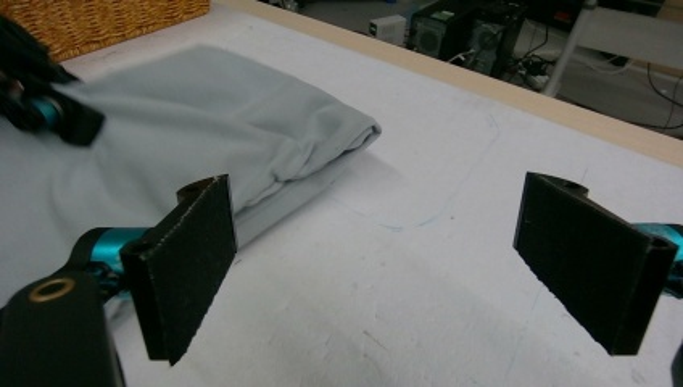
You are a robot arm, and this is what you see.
depth at the cloth located at (200, 131) (cm)	27.7
the spot at (662, 73) depth estimate (cm)	182.5
the cloth located at (200, 131)–the spot at (284, 118) distance (cm)	6.7
the spot at (640, 78) z distance from camera (cm)	181.6
estimated depth of the spot at (343, 249) (cm)	21.7
the spot at (617, 83) depth value (cm)	177.4
depth at the spot at (274, 323) (cm)	18.3
